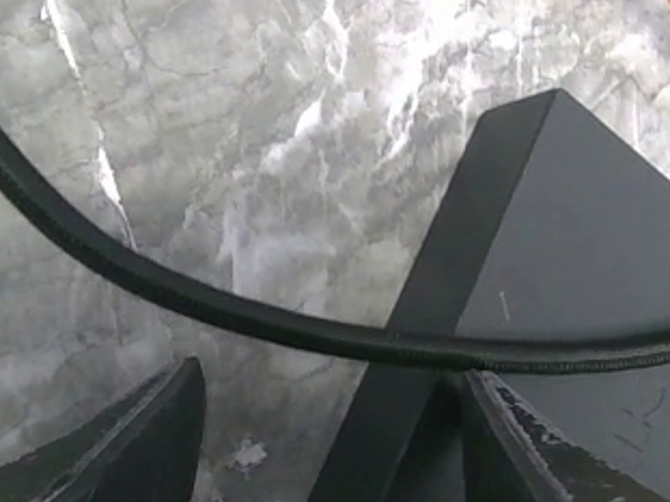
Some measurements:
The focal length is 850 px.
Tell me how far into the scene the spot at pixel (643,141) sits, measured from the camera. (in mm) 211
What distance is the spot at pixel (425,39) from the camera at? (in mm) 182
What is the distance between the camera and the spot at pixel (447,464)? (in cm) 15.0
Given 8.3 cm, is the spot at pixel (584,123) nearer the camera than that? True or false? false
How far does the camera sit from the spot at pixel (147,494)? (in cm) 11.5
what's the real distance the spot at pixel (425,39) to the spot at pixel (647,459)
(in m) 0.100
